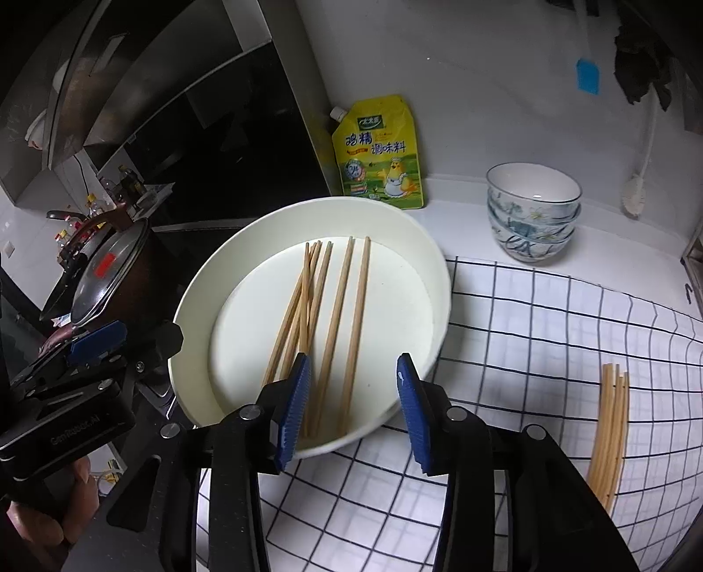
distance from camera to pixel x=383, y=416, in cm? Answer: Roughly 15.6 cm.
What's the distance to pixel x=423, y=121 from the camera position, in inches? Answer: Roughly 11.9 in.
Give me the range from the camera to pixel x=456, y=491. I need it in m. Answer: Roughly 0.047 m.
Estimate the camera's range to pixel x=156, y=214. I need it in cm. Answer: Roughly 76.7 cm.
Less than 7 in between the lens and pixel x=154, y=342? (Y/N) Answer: Y.
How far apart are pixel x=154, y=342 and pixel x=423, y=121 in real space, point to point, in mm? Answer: Roughly 383 mm.
